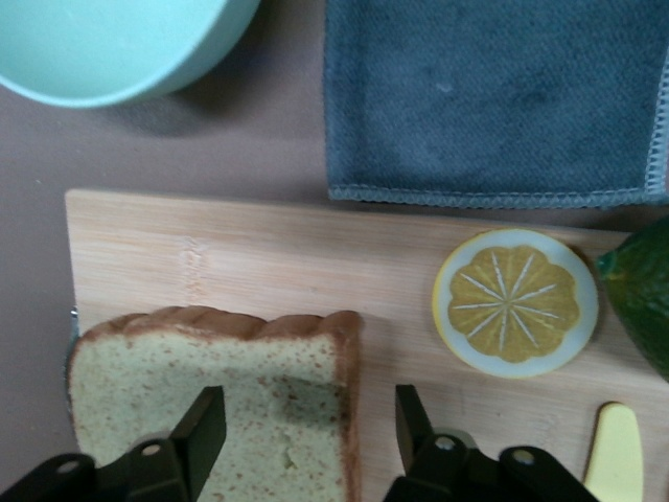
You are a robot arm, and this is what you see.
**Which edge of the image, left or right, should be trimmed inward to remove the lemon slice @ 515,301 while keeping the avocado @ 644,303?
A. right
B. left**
B

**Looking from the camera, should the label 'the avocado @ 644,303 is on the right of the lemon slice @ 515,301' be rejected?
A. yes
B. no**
B

